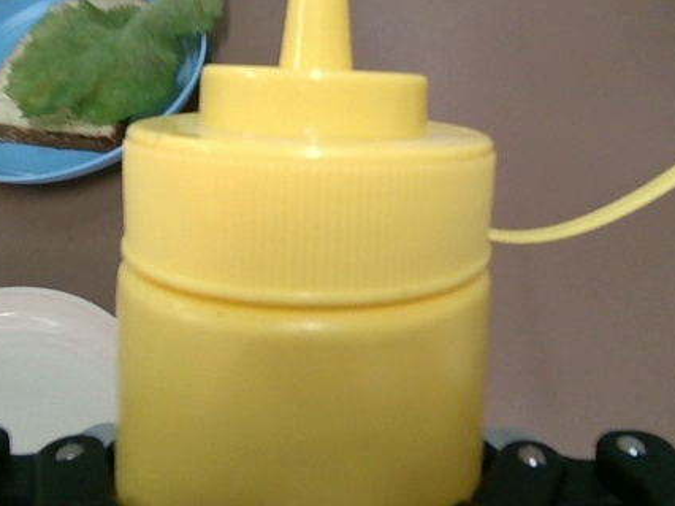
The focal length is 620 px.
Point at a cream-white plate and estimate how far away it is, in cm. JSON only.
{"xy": [19, 360], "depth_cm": 31.6}
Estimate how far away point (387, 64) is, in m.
0.432
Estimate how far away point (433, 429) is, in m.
0.088
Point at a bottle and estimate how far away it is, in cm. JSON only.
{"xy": [305, 283], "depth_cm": 7.4}
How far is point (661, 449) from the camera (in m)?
0.100
